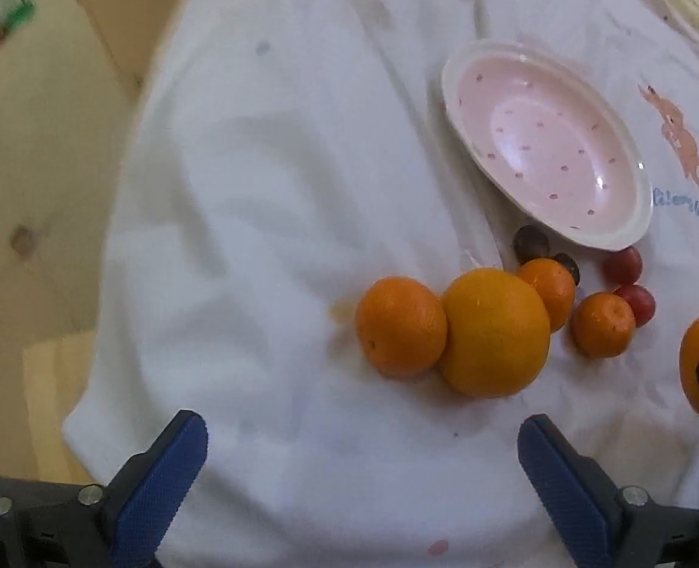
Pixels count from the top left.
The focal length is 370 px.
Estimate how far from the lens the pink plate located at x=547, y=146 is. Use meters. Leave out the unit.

0.255

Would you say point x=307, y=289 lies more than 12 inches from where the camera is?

no

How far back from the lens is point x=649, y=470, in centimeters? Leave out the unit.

16.6

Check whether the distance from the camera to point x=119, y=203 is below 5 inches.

no

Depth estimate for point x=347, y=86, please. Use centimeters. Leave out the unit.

22.0

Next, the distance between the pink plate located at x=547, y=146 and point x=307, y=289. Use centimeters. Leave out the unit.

22.6

